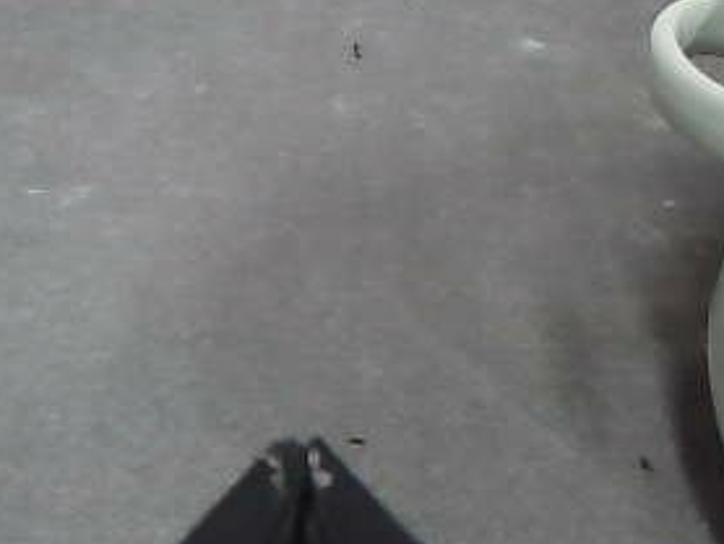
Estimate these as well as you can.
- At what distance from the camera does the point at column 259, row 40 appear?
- The depth is 52.2 cm.
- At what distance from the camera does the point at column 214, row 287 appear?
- The depth is 36.6 cm.
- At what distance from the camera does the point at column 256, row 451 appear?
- The depth is 30.7 cm.
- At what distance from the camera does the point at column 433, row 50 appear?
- The depth is 52.0 cm.
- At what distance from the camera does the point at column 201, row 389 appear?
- The depth is 32.7 cm.
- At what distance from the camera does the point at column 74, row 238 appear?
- The depth is 38.6 cm.
